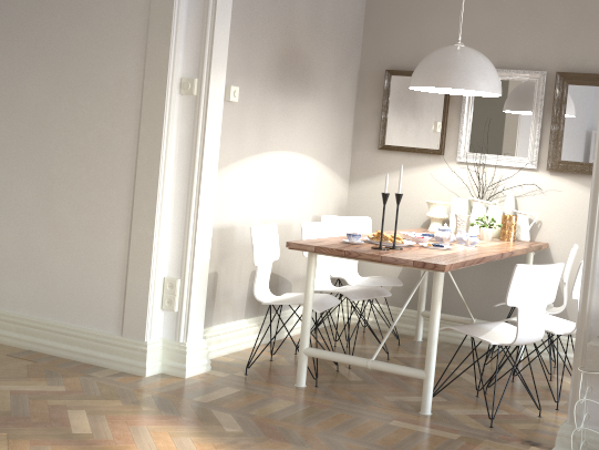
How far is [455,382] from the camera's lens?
5.49m

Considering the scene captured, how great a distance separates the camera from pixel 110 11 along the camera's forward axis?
5.10 m

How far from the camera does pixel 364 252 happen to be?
4.81 metres

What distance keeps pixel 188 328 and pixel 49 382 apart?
2.46 feet

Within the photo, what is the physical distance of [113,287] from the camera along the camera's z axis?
5.15 m

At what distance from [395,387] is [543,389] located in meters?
0.89

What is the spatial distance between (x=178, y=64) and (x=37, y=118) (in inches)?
36.3

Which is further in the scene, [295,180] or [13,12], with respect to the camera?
[295,180]

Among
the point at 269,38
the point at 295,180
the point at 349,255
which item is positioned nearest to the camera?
the point at 349,255

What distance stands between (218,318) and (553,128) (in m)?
2.46

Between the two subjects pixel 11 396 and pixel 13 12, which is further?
pixel 13 12

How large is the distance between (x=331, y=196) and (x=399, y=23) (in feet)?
4.23

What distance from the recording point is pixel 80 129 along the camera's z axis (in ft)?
17.1

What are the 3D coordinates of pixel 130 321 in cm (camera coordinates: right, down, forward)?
(-87, 50, 509)

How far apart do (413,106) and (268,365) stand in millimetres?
2217

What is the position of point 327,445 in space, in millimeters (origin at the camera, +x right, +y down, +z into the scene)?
(117, 921, 4171)

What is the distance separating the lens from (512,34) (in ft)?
21.0

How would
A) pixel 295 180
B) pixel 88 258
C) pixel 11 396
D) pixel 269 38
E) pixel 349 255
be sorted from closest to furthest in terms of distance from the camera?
pixel 11 396
pixel 349 255
pixel 88 258
pixel 269 38
pixel 295 180

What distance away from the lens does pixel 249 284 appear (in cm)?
591

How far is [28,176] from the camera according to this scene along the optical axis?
540 cm

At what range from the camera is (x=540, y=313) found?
188 inches

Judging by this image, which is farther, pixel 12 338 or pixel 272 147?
pixel 272 147

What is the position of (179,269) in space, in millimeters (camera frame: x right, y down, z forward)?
(-618, 230, 5106)
